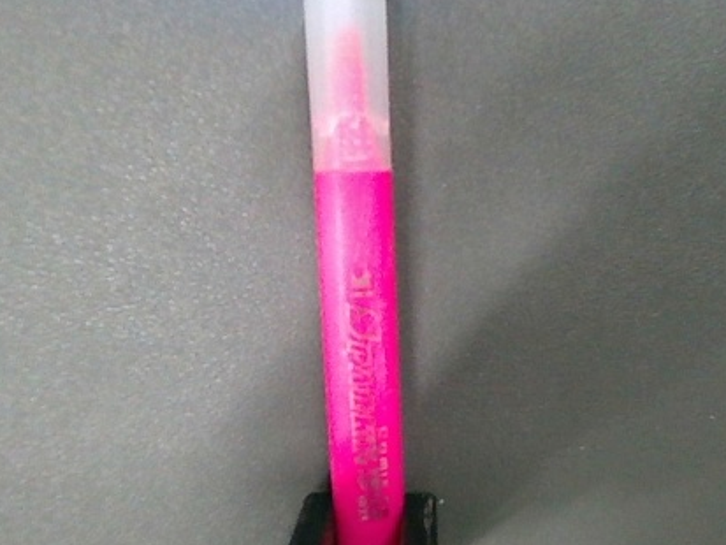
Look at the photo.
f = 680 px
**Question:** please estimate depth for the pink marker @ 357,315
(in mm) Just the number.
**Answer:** 135

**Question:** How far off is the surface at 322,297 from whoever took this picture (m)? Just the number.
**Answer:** 0.140

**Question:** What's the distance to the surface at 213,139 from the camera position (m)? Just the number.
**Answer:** 0.147

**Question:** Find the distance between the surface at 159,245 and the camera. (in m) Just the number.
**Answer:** 0.151

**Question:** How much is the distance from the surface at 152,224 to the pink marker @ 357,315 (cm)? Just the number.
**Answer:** 5.0

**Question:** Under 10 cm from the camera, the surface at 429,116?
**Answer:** nope

